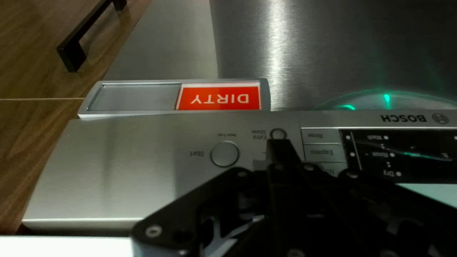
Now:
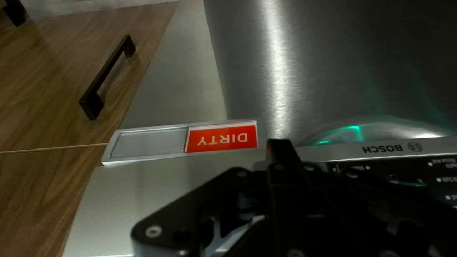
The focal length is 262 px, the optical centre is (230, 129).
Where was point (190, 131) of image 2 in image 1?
[183, 88]
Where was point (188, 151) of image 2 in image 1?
[180, 109]
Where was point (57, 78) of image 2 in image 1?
[35, 26]
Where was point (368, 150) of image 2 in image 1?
[387, 118]
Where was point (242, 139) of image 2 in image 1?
[243, 100]
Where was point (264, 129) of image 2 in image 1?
[267, 92]
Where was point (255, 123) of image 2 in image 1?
[258, 84]
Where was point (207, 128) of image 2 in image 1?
[203, 86]
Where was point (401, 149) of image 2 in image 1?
[424, 120]
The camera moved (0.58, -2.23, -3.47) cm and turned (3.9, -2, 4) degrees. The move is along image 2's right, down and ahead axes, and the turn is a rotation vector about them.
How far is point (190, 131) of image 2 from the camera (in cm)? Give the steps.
Same point in image 1: (183, 88)
Lens distortion: small
With the camera's turn undone = (183, 88) rotated by (-3.9, 2, -4) degrees = (191, 109)
Shift in y = 109 - 131 = -22 px
Pixels from centre = 109 - 129 = -20 px
Depth = (focal length * move down - pixels from centre * move ahead) / shift = (262 * (-2.23) - (-20) * (-3.47)) / (-22) = (-584.26 - 69.4) / (-22) = -653.66 / (-22) = 29.7 cm
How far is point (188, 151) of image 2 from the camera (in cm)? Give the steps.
Same point in image 1: (180, 109)
Lens distortion: small
With the camera's turn undone = (180, 109) rotated by (-3.9, 2, -4) degrees = (189, 130)
Shift in y = 130 - 151 = -21 px
Pixels from centre = 130 - 129 = 1 px
Depth = (focal length * move down - pixels from centre * move ahead) / shift = (262 * (-2.23) - 1 * (-3.47)) / (-21) = (-584.26 - (-3.47)) / (-21) = -580.79 / (-21) = 27.7 cm
